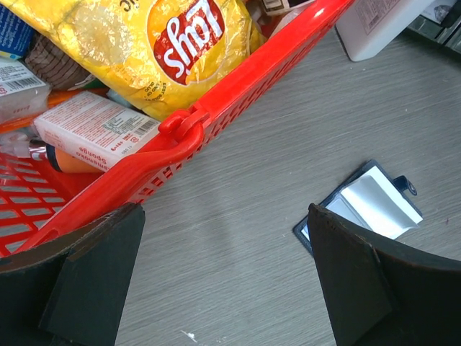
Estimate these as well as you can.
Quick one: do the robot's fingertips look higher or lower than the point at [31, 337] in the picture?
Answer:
higher
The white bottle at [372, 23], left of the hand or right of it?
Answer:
right
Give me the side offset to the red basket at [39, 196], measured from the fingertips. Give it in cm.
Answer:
left: 18.8 centimeters
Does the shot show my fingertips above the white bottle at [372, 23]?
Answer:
no
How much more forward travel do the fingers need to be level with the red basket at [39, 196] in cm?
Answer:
about 8.3 centimeters
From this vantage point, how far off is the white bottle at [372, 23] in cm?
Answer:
about 36.8 centimeters
